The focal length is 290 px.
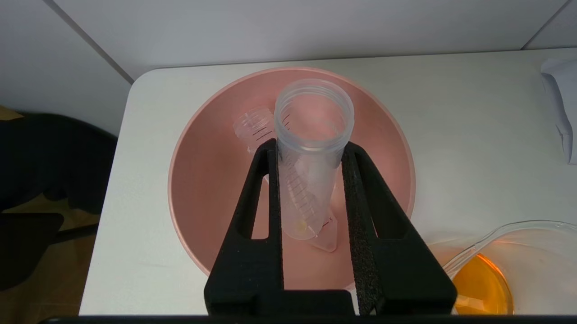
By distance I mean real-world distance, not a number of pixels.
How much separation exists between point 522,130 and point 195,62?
12.14 inches

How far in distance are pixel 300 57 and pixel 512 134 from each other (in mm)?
201

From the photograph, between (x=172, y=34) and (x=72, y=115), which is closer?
(x=172, y=34)

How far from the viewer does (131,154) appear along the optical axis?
0.911 ft

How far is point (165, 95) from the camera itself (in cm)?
29.6

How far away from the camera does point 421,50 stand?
0.277m

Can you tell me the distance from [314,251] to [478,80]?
0.218 meters

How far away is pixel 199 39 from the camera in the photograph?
26.5cm

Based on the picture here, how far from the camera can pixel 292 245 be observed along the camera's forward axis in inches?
8.72

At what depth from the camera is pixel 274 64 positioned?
0.966 feet

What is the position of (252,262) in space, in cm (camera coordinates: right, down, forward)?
(-0.8, 2.6, 7.3)

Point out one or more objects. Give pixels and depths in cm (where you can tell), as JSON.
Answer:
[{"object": "clear test tube", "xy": [311, 149]}, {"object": "beaker", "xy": [487, 279]}, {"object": "pink bowl", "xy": [212, 189], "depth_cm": 21.7}]

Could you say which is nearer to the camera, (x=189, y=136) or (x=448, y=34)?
(x=189, y=136)

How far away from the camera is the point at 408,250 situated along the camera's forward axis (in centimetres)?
7.4

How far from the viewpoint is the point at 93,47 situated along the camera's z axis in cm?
27.4

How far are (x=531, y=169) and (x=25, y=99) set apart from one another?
1.848 ft

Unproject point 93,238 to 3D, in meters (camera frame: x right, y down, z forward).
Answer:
(-0.688, 0.283, 1.031)

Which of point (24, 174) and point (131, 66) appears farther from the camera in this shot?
point (24, 174)
